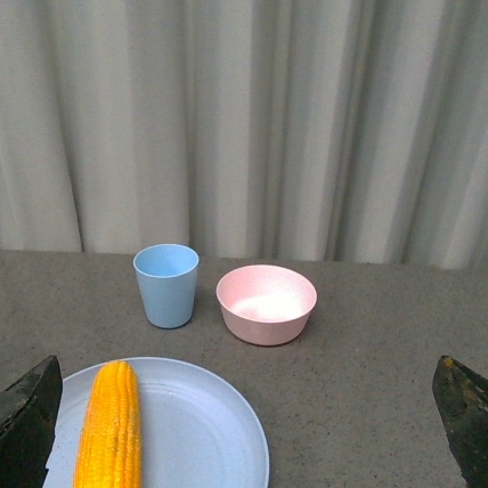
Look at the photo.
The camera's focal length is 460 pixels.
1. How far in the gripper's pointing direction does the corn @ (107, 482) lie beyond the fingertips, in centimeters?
roughly 13.0 cm
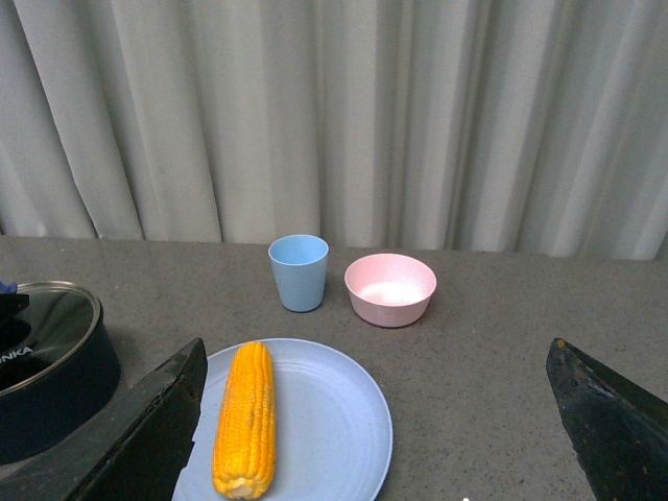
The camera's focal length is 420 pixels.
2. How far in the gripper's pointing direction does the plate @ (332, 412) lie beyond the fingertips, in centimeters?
roughly 20.4 cm
